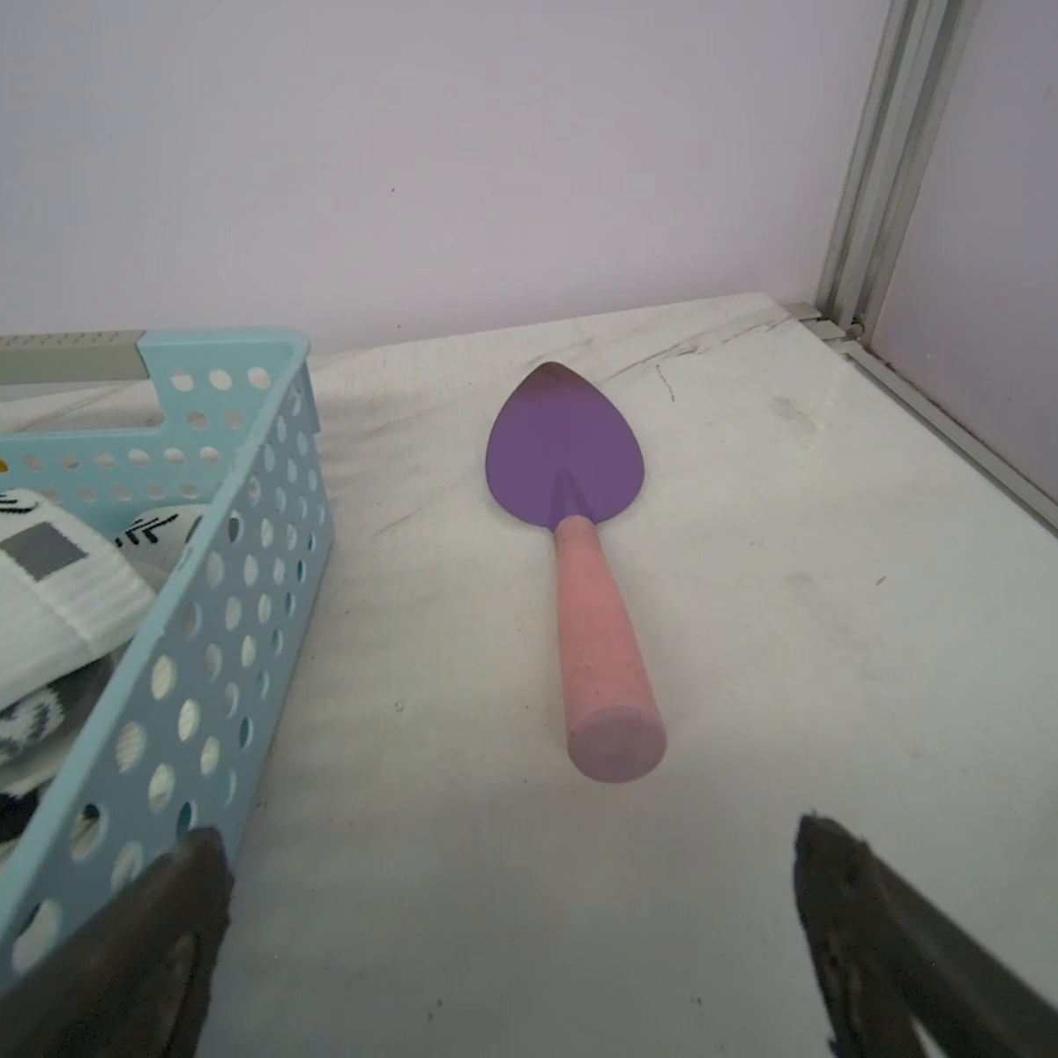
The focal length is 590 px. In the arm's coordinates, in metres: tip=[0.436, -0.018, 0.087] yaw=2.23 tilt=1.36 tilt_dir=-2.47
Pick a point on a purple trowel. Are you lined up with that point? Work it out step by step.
Purple trowel: pixel (582, 566)
Spot straight below the gripper: (523, 997)
Offset right in the image ≈ 0.024 m
Offset up in the image ≈ 0.106 m
Image right, in the arm's axes = (cos(yaw), sin(yaw)) = (cos(2.23), sin(2.23)) = (-0.612, 0.790)
Image up, in the arm's axes = (-sin(yaw), cos(yaw)) = (-0.790, -0.612)
Move = offset right × image right + offset up × image up = 0.024 × (-0.612, 0.790) + 0.106 × (-0.790, -0.612) = (-0.098, -0.046) m
Goal = tip + move = (0.436, -0.018) + (-0.098, -0.046) = (0.338, -0.064) m
Distance to move = √((-0.098)² + (-0.046)²) = 0.108 m
Lined up (within 0.02 m)? 0.108 ≥ 0.02, so no
